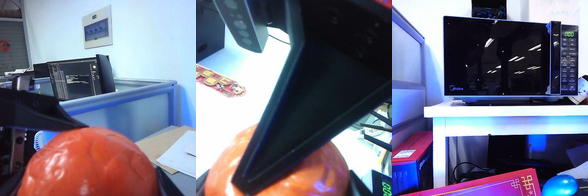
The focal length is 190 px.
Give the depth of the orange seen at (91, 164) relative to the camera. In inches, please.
3.1
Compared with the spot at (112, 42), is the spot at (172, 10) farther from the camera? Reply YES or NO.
NO
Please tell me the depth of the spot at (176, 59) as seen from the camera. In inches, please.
34.5
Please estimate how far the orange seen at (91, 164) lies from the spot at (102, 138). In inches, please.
0.7
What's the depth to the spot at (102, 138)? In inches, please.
3.7
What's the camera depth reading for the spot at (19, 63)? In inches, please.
116.3
